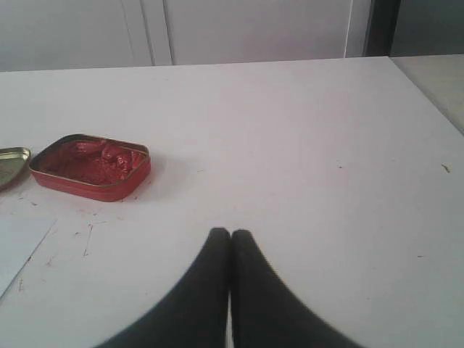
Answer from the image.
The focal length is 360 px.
Would the hand remain short of the tin lid following a 40 cm forward move along its axis?
Answer: nope
how far sideways is the tin lid from the tool tip
Measure in centimeters. Leave out the unit. Use signs: + is right.
Answer: -20.7
